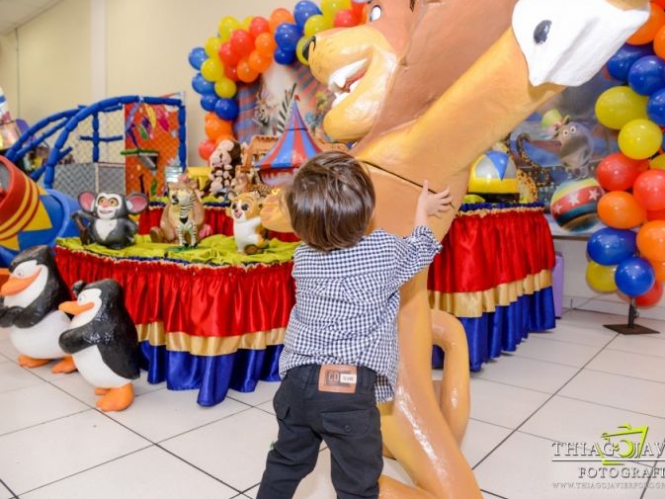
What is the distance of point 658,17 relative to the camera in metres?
2.89

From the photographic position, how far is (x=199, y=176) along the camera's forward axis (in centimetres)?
361

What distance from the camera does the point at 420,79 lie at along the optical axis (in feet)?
4.19

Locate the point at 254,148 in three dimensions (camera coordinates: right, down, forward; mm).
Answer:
(-478, -617, 3047)

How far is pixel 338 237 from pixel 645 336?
297 cm

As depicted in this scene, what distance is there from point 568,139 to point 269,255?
103 inches

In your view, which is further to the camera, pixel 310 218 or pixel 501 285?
pixel 501 285

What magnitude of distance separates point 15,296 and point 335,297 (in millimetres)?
1971

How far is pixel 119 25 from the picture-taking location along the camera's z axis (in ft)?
24.4

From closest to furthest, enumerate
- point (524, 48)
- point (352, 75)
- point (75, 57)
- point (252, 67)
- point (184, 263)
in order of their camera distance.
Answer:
point (524, 48) < point (352, 75) < point (184, 263) < point (252, 67) < point (75, 57)

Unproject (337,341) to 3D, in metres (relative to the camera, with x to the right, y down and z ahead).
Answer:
(0.01, 0.20, 1.09)

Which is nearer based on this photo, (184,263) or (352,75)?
(352,75)

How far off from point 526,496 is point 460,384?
38 cm

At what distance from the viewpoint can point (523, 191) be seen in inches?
153

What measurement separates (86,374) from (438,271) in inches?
64.8

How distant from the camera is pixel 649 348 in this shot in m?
2.94

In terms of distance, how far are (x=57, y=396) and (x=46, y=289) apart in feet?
1.70

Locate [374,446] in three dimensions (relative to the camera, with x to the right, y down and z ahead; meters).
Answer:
(0.09, 0.42, 1.08)

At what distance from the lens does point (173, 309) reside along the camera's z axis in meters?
2.20

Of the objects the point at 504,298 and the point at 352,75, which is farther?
the point at 504,298

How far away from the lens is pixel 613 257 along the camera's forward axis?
3.20m

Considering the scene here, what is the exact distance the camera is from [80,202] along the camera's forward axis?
2.68 metres

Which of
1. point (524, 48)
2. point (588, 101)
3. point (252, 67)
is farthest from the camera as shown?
point (252, 67)
